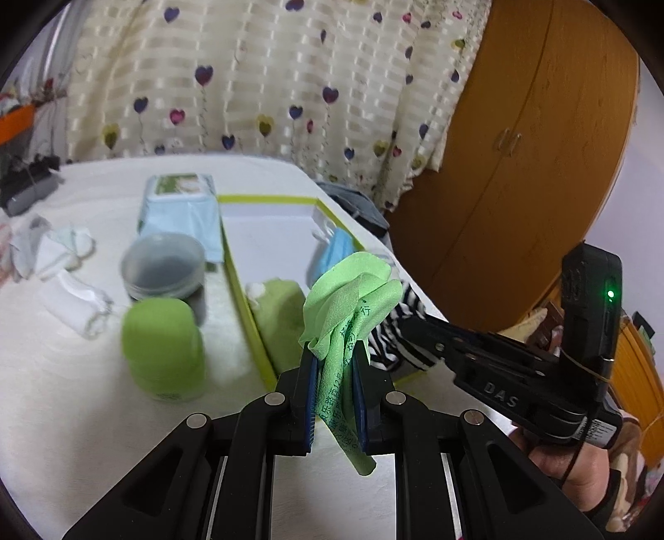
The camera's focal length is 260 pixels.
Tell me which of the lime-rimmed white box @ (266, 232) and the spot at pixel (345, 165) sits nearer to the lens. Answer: the lime-rimmed white box @ (266, 232)
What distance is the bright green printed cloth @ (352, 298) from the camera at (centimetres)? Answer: 11.6 centimetres
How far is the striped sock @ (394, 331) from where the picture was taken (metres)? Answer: 0.190 metres
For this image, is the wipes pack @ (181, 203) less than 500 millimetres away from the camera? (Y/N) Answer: Y
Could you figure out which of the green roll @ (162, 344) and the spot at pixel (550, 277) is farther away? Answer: the spot at pixel (550, 277)
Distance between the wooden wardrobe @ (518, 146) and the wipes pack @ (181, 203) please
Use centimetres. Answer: 97.3 centimetres
